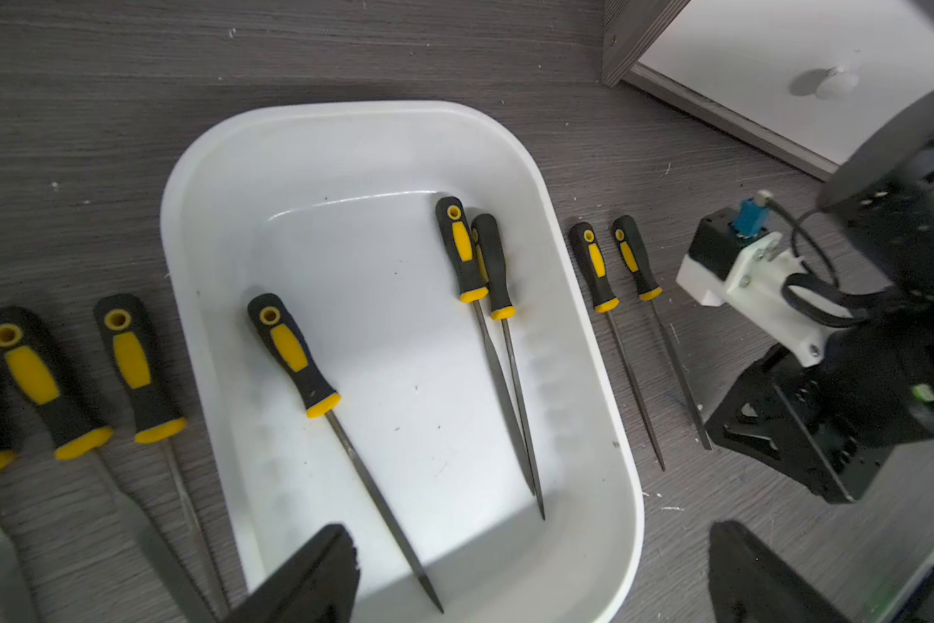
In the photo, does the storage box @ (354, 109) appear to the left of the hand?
Yes

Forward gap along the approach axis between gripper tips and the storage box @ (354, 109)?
About 0.145 metres

